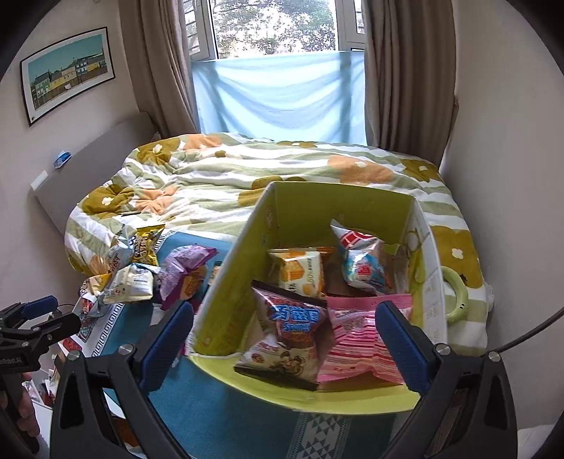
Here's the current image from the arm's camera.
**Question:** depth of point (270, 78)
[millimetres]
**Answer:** I'd estimate 1123 mm.

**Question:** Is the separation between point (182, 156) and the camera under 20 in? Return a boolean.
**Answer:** False

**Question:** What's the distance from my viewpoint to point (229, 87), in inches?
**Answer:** The camera is 46.7 in from point (229, 87).

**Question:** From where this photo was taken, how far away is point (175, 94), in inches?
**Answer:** 41.6 in or so.

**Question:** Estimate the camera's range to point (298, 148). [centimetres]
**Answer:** About 107.1 cm from the camera.

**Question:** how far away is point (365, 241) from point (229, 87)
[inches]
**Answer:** Close to 57.6 in.

